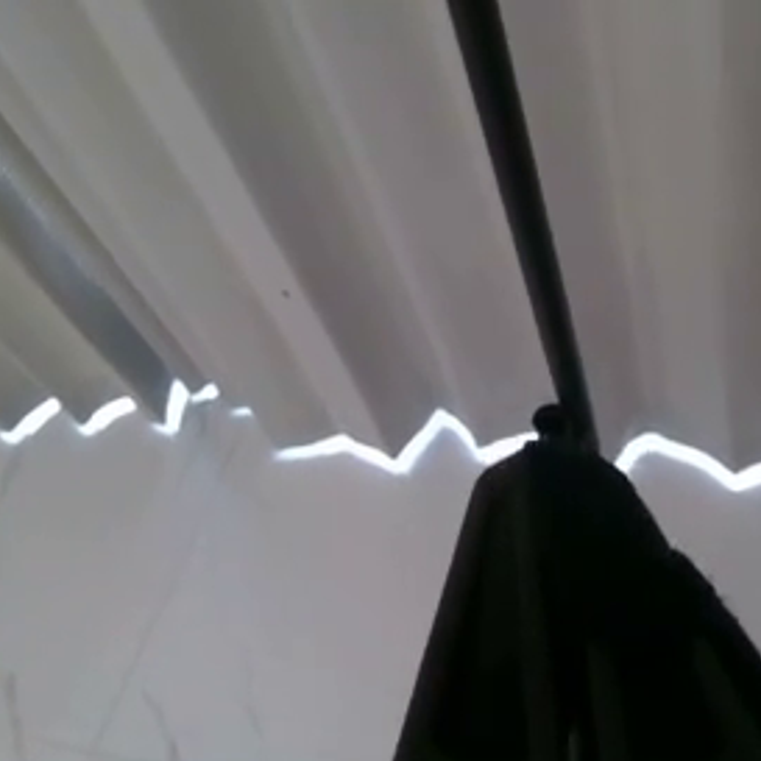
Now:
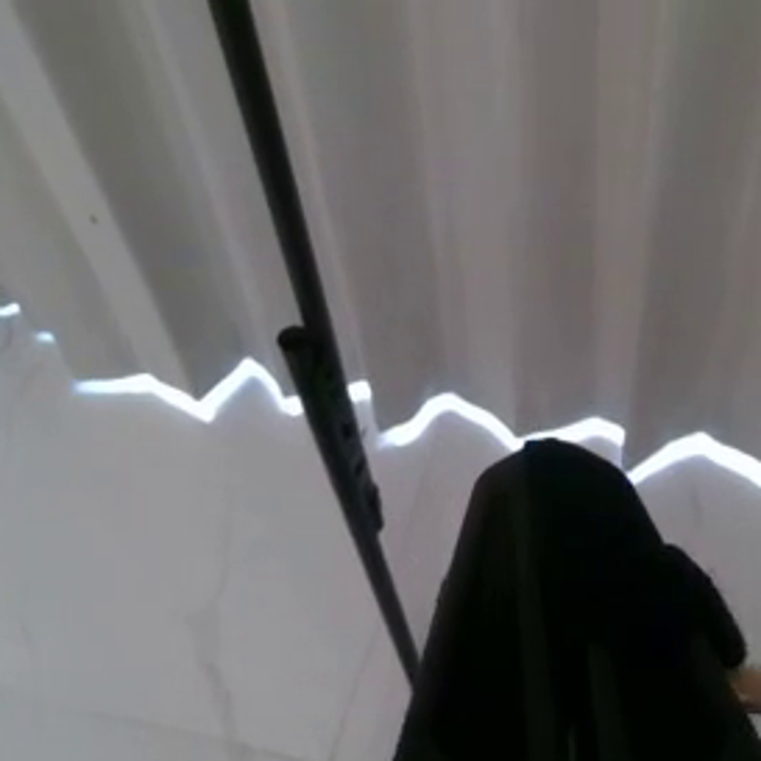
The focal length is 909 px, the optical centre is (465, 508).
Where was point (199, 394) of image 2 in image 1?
[394, 451]
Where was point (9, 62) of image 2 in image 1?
[192, 161]
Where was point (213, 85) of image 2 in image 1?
[390, 149]
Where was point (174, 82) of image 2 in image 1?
[350, 153]
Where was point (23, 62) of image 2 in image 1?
[205, 159]
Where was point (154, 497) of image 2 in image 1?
[361, 568]
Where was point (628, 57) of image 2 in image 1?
out of view
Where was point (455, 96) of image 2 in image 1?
[648, 117]
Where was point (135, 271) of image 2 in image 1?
[322, 346]
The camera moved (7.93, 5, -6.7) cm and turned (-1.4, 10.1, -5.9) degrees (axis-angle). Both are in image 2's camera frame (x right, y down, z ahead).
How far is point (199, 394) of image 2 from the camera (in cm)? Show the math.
Match in image 1: (394, 451)
Lens distortion: small
Without the rotation = (394, 451) rotated by (1.4, -10.1, 5.9) degrees = (236, 411)
Disparity in x = 236 - 199 = 37 px
Pixels from centre = 236 - 465 = -229 px
Depth = (focal length * move right - pixels from centre * move ahead) / disparity = (909 * 7.93 - (-229) * (-6.7)) / 37 = (7208.37 - 1534.3) / 37 = 5674.07 / 37 = 153.4 cm
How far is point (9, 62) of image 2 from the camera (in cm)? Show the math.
Match in image 1: (192, 161)
Lens distortion: too large to triangulate
Estimated depth: about 108.2 cm
